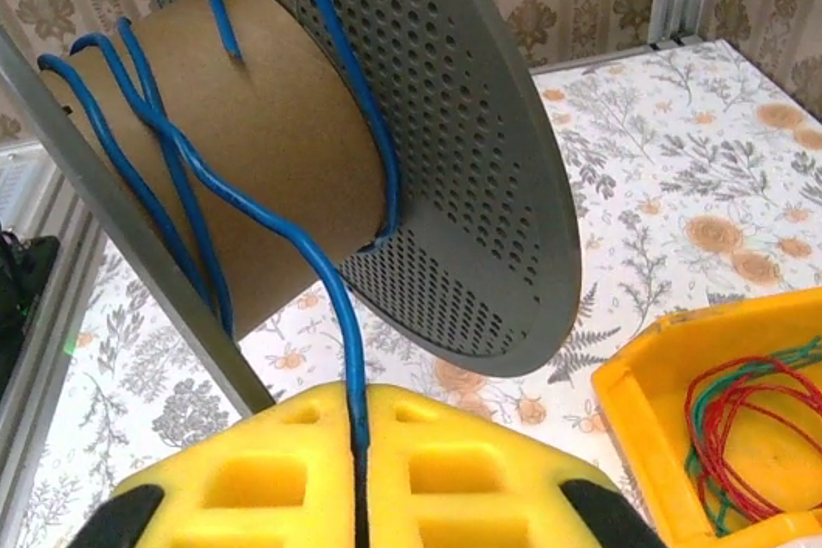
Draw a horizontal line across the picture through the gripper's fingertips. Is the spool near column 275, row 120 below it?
no
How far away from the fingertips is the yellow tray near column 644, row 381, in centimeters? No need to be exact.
35 centimeters
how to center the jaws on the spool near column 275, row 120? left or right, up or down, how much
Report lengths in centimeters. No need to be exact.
2 centimeters left and 3 centimeters up
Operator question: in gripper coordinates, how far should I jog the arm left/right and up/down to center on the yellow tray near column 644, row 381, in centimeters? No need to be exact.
18 centimeters right and 20 centimeters down
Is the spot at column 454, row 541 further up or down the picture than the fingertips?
down
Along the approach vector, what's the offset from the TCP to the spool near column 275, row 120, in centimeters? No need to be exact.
6 centimeters
